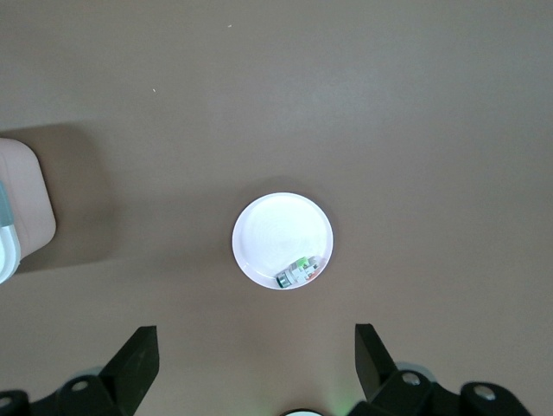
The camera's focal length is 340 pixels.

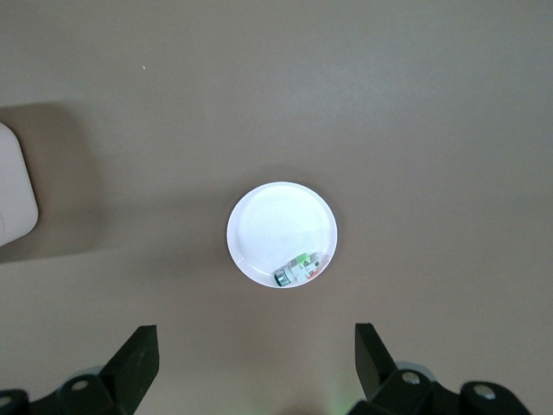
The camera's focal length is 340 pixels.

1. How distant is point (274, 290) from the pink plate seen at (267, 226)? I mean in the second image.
Close to 0.122 meters.
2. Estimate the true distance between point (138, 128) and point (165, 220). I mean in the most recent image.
That's roughly 0.159 meters.
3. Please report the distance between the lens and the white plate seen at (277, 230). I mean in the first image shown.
I'd say 0.622 meters.
